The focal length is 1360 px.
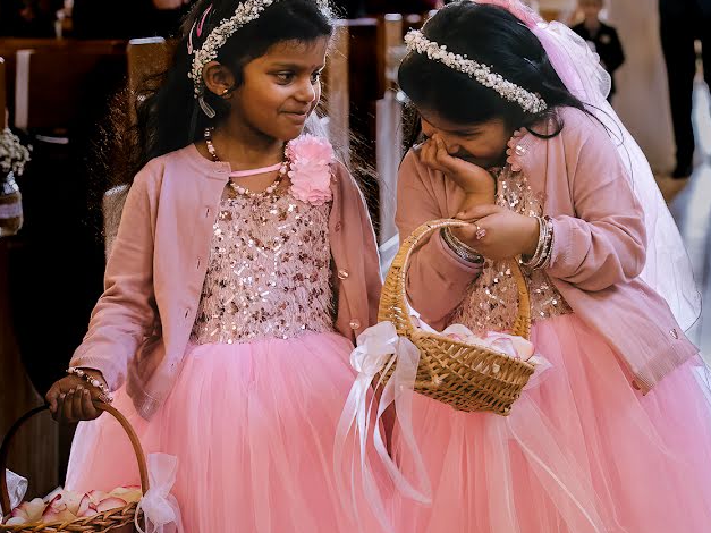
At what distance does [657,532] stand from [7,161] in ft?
6.47

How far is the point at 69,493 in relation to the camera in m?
2.42

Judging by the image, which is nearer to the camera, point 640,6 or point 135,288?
point 135,288

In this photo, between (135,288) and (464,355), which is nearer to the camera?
(464,355)

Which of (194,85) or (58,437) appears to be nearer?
(194,85)

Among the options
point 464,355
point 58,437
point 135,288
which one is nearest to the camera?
point 464,355

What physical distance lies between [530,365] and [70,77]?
8.93ft

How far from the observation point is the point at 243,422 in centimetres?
259

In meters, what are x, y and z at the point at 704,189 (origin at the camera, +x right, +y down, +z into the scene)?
(2.42, -0.53, 9.35)

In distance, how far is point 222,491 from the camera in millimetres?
2542

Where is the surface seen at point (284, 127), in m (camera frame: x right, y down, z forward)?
(-0.14, -0.27, 2.66)

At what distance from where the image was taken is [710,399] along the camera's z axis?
8.67 feet

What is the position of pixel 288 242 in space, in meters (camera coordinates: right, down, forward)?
(-0.13, -0.05, 2.73)

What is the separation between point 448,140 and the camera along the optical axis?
2582 millimetres

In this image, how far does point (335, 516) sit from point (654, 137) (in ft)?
26.6

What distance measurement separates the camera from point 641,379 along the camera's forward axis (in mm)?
2504

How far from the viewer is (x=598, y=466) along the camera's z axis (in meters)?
2.50

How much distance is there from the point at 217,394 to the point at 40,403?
1.65 metres

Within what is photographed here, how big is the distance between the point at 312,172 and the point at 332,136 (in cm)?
25

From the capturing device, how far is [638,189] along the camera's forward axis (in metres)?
2.76

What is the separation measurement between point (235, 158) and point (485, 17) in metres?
0.58

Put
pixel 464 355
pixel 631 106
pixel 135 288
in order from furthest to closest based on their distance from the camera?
pixel 631 106 → pixel 135 288 → pixel 464 355

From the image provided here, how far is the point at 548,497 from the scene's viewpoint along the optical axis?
245cm
